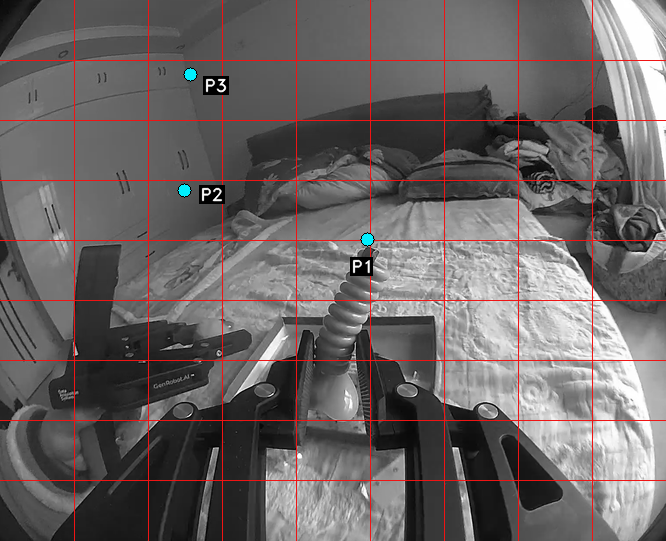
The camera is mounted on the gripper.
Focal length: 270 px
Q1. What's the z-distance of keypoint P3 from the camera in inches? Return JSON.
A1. {"value_in": 87}

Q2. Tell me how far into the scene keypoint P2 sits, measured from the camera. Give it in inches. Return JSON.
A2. {"value_in": 97}

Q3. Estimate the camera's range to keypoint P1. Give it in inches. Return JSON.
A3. {"value_in": 36}

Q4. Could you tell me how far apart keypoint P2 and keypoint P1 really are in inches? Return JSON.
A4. {"value_in": 95}

